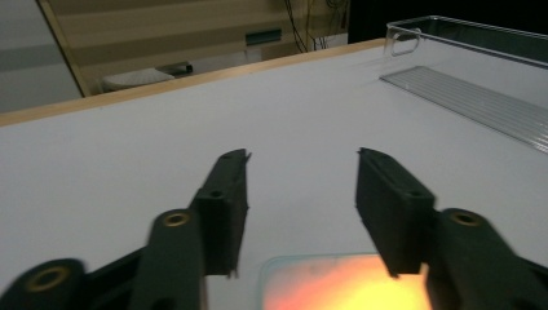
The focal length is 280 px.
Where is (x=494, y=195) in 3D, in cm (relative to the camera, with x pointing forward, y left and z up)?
(21.3, -16.8, -3.1)

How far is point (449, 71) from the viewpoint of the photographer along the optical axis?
318 millimetres

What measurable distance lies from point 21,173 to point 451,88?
0.450 m

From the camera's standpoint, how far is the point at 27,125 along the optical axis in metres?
0.318

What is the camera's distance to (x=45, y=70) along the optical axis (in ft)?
3.677

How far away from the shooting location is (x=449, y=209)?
7.3 centimetres

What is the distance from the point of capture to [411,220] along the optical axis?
73mm

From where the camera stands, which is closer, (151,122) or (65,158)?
(65,158)

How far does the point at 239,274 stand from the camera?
167mm

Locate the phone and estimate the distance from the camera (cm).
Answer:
(323, 286), 15.9 cm

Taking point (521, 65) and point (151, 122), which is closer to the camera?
point (521, 65)

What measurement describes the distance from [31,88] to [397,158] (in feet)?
4.684

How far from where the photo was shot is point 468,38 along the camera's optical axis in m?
0.363

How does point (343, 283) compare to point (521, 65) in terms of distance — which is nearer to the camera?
point (343, 283)

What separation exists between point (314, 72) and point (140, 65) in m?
1.158

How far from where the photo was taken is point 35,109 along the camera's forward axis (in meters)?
0.402

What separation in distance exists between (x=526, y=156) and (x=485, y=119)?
0.066m

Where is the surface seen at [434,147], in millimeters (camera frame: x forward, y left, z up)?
(265, -152, 7)
